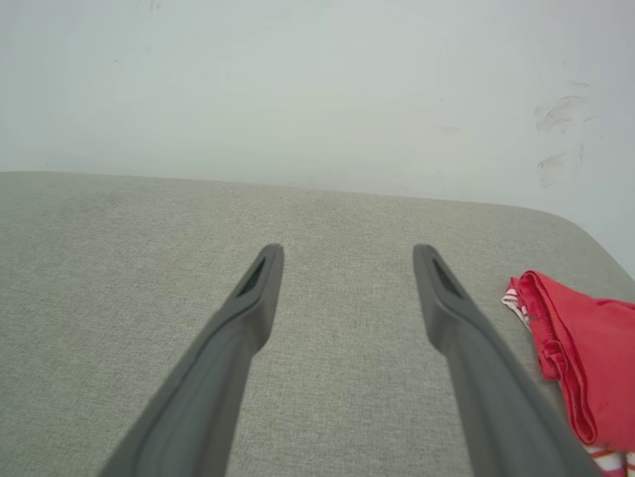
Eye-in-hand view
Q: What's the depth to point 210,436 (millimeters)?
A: 59 millimetres
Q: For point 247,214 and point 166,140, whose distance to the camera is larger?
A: point 166,140
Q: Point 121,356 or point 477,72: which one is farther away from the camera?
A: point 477,72
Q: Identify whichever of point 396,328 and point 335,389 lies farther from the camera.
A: point 396,328
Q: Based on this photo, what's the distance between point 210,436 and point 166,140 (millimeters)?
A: 758 millimetres
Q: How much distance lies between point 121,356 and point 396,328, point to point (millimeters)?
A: 223 millimetres
